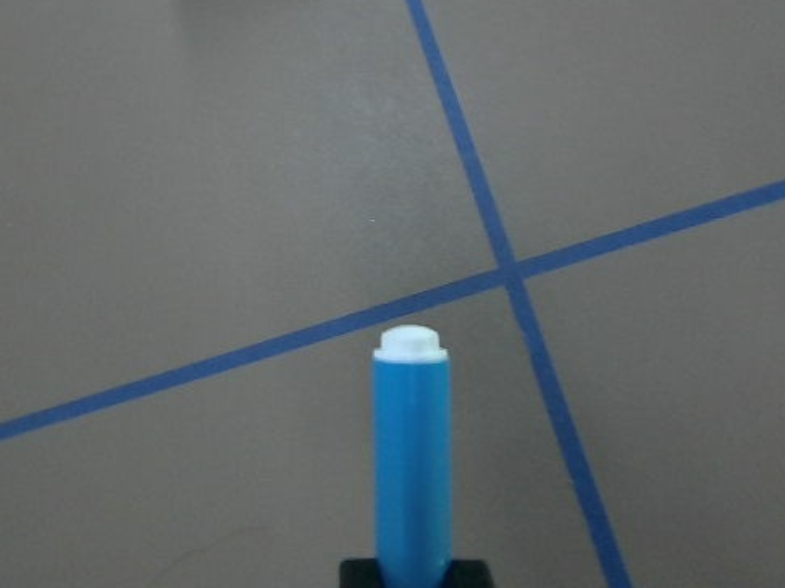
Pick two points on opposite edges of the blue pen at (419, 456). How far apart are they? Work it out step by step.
Real size ≈ 1.6 cm
Opposite edges: (377, 457), (449, 456)
Size in pixels = √((449 - 377)² + (457 - 456)²) = 72 px
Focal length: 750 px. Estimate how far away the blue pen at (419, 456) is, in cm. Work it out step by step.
Depth = focal length · real size / size in pixels = 750 · 1.6 / 72 = 16.7 cm
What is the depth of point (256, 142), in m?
0.539
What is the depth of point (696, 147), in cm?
43.5
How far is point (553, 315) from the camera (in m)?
0.412
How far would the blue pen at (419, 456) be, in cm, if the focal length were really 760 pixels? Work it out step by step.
Depth = focal length · real size / size in pixels = 760 · 1.6 / 72 = 16.9 cm
